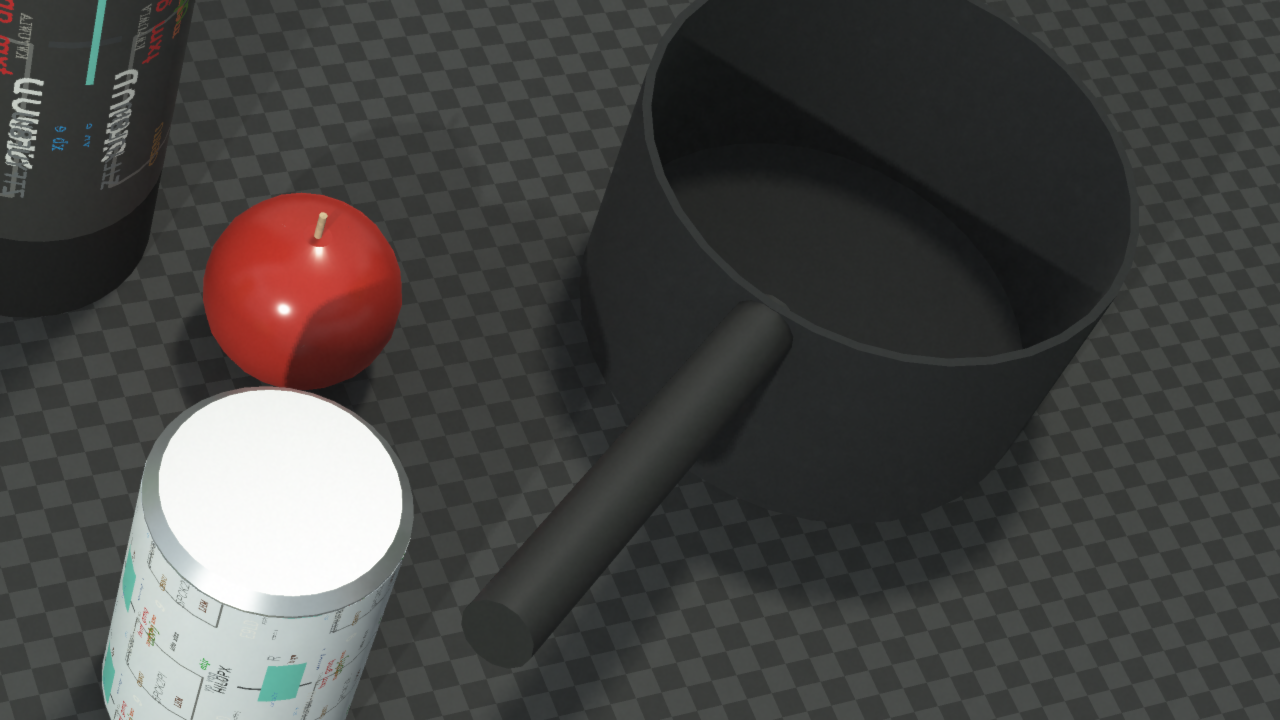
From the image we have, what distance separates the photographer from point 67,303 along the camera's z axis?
0.900 meters

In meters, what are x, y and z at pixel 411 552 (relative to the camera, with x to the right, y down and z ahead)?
(-0.072, 0.061, 0.884)

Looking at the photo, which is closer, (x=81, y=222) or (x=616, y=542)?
(x=616, y=542)

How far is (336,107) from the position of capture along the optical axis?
38.78 inches

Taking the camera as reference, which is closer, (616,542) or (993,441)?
(616,542)

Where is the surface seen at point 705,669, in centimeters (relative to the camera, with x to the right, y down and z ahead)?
(2.1, 9.8, 88.7)

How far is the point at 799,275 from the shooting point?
98.9 cm

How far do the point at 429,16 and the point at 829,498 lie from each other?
0.243 meters

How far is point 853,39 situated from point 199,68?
23.0 cm

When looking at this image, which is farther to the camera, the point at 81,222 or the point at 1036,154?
the point at 1036,154

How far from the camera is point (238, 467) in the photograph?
2.475ft

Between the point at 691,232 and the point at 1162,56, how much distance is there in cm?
32.3

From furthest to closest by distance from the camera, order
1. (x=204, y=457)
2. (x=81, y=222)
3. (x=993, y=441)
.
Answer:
(x=993, y=441) → (x=81, y=222) → (x=204, y=457)

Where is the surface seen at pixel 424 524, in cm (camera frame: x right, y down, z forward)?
(-6.9, 5.2, 89.2)

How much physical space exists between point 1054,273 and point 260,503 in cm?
34.2

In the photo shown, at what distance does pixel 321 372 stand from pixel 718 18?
0.186 metres

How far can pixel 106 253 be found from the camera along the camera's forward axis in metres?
0.891

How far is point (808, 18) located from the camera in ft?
3.186

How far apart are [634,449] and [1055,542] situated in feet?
0.720

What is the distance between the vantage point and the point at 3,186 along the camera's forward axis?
84.6 centimetres

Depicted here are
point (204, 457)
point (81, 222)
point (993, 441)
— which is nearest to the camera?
point (204, 457)

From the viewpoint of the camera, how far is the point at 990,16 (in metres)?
0.960

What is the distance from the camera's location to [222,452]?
756mm
